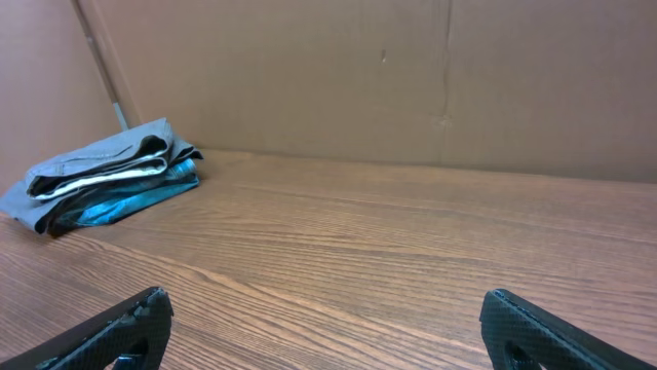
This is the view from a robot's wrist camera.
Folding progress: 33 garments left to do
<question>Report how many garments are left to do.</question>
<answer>33 garments</answer>
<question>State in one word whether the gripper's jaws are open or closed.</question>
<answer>Open</answer>
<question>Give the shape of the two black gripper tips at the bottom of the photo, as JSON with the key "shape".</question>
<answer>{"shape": "tapered"}</answer>
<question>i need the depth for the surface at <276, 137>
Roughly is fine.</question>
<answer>74 cm</answer>
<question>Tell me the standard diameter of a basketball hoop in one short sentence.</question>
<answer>A standard basketball hoop is 18 inches (about 46 cm) in diameter.</answer>
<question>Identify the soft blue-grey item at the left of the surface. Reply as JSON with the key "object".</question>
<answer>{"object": "cloth"}</answer>
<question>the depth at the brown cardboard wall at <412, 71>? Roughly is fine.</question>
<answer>55 cm</answer>
